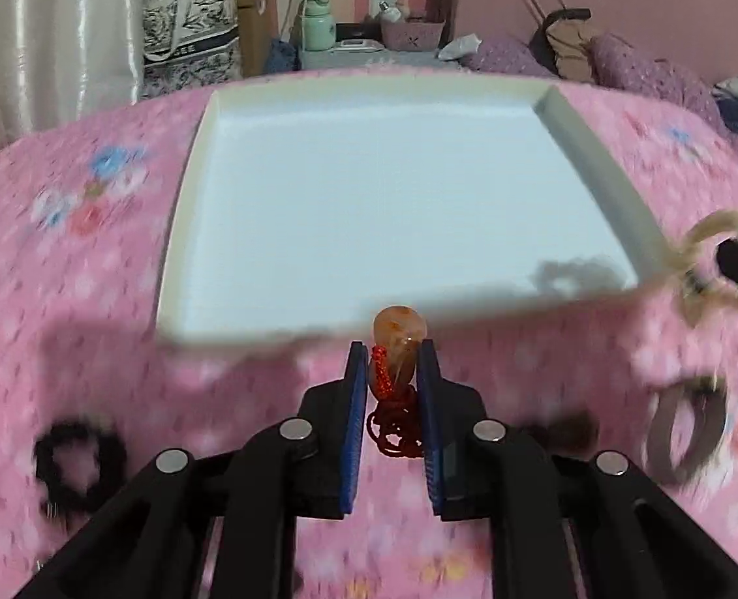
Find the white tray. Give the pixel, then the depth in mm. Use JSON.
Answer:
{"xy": [378, 204], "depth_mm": 280}

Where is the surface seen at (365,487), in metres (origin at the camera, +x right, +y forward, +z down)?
(-0.003, 0.184, 0.093)

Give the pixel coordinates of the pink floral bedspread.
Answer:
(32, 296)

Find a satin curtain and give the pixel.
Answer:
(0,34)

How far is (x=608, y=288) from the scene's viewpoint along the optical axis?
246mm

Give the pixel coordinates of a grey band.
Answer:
[684, 433]

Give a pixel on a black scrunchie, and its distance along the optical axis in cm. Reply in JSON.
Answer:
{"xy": [74, 461], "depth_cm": 17.3}

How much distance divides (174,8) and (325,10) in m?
0.519

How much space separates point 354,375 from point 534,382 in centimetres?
15.1

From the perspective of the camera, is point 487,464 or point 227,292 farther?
point 227,292

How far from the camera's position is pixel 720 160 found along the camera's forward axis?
347 mm

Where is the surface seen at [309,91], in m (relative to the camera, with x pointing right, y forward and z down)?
(-0.055, 0.320, -0.181)

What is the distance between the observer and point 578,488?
6.4 centimetres

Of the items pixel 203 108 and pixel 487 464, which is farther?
pixel 203 108

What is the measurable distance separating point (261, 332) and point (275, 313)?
1.5cm

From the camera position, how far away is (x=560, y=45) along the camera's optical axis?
36.40 inches

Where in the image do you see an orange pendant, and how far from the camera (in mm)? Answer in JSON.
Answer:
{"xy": [399, 331], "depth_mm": 132}

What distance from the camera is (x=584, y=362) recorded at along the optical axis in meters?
0.220

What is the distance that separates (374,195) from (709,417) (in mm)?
287

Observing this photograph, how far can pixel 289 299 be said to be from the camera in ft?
0.779

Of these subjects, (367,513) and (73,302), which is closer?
(367,513)

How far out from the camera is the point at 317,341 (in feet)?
0.683

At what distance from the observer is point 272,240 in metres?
0.260
